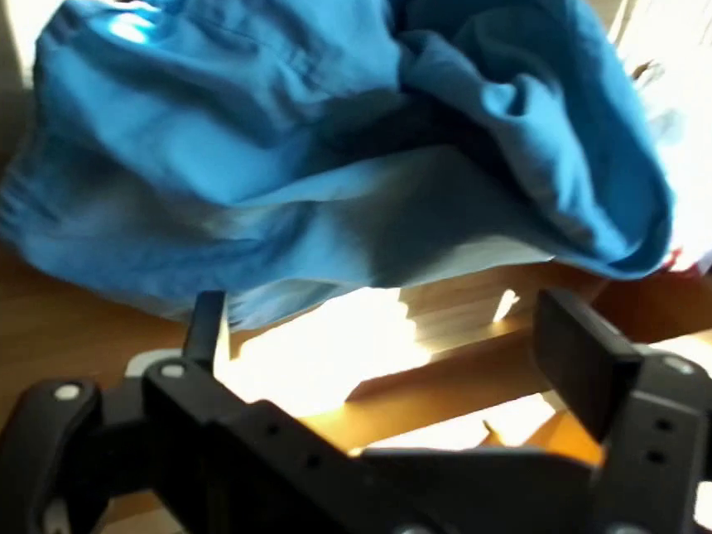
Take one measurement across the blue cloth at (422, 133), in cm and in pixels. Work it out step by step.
Real size ≈ 28.7 cm
Edges: (31, 133), (647, 133)
Size in the image = 647 − 31 = 616 px
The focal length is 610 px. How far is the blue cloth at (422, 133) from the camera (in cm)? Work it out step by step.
Distance = focal length × real size / size in the image = 610 × 28.7 / 616 = 28.4 cm
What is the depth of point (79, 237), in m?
0.341
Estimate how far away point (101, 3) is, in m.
0.263
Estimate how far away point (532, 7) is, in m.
0.283
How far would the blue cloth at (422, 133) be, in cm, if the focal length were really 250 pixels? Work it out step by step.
Distance = focal length × real size / size in the image = 250 × 28.7 / 616 = 11.6 cm
